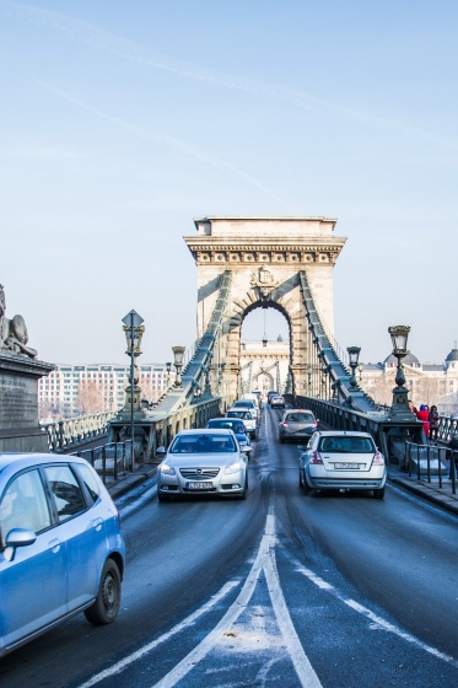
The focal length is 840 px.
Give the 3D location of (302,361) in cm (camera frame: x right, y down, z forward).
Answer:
(666, 164, 7568)

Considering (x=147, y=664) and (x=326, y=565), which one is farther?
(x=326, y=565)

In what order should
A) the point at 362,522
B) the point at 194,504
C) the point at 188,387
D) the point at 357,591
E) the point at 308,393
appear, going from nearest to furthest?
the point at 357,591 → the point at 362,522 → the point at 194,504 → the point at 188,387 → the point at 308,393

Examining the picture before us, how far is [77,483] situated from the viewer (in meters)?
7.39

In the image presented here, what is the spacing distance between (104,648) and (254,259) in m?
65.8

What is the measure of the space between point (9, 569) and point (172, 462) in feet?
39.4

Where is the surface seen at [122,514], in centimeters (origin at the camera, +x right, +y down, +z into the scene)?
(-198, 317, 1558)

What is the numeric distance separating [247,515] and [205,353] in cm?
3661

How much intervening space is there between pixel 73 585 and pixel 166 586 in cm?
248

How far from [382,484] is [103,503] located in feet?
35.2

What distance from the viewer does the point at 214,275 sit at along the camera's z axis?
71230mm

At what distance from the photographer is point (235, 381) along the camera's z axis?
75.6 m

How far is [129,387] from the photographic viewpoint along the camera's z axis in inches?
1023

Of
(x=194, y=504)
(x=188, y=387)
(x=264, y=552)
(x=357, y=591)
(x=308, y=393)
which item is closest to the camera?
(x=357, y=591)

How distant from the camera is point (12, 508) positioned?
611 centimetres

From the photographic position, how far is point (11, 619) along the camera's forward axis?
5.60 m

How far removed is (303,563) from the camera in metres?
10.0

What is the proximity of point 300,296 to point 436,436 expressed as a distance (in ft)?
138

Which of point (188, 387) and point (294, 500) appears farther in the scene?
point (188, 387)

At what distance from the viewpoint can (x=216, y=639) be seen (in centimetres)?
652

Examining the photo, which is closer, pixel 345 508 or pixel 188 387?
pixel 345 508

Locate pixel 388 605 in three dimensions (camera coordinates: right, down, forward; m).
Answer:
(1.51, 2.48, 7.73)

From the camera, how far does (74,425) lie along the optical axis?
34.3 metres
